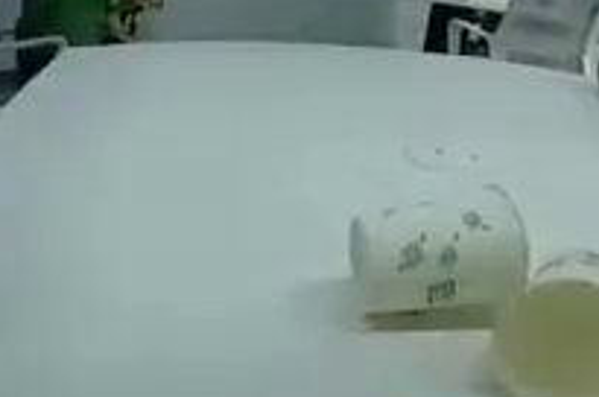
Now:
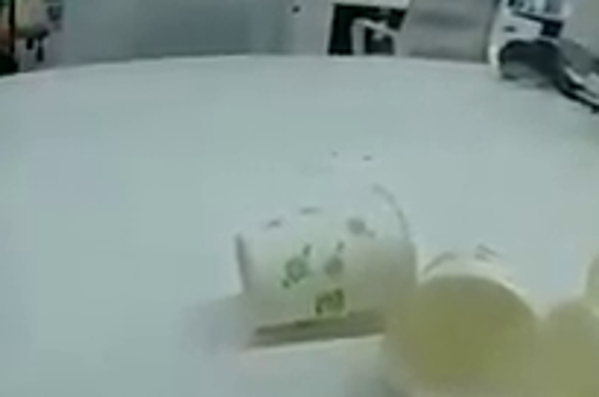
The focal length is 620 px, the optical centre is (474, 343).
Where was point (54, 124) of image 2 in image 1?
[155, 95]
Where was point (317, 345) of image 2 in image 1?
[425, 335]
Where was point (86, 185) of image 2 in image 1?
[189, 158]
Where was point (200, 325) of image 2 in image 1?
[305, 305]
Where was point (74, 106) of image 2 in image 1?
[176, 80]
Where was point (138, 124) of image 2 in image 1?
[242, 103]
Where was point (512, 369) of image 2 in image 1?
out of view
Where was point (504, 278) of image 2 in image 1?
out of view
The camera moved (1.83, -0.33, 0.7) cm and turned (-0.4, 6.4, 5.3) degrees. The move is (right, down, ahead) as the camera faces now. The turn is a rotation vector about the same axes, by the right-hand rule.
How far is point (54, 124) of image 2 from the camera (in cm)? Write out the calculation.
Match in image 1: (155, 95)
Lens distortion: too large to triangulate
Estimated depth ≈ 57.4 cm
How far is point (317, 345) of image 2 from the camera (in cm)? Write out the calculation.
Match in image 1: (425, 335)
Lens distortion: small
With the camera's turn undone = (425, 335) rotated by (0.4, -6.4, -5.3) degrees = (354, 338)
Parallax in x = 354 - 317 = 37 px
Pixels from centre = 354 - 474 = -120 px
Depth = (focal length · move right - pixels from centre · move ahead) / parallax = (620 · 1.83 - (-120) · 0.7) / 37 = (1134.6 - (-84)) / 37 = 1218.6 / 37 = 32.9 cm
